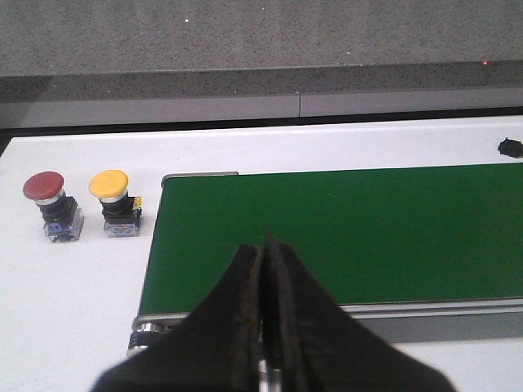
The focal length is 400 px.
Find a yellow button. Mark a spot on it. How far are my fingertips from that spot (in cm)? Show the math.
Where the fingertips would meet: pixel (260, 294), depth ≈ 11.6 cm
Yellow button: pixel (108, 184), depth ≈ 40.2 cm
Ahead = object depth - fingertip depth = 40.2 - 11.6 = 28.6 cm
Right of the fingertips ≈ -15.2 cm
Down from the fingertips ≈ -2.8 cm
Straight-line distance = sqrt(ahead^2 + right^2 + down^2) = sqrt(28.6^2 + (-15.2)^2 + (-2.8)^2) = 32.5 cm
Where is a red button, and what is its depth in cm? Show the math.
Location: (44, 185)
Edges: (24, 185), (62, 185)
Span in pixels = 62 - 24 = 38 px
True span ≈ 3.7 cm
Depth = focal length * true span / span in pixels = 400 * 3.7 / 38 = 38.9 cm
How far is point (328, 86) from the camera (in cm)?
54.2
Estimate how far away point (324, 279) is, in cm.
32.9
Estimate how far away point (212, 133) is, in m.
0.58
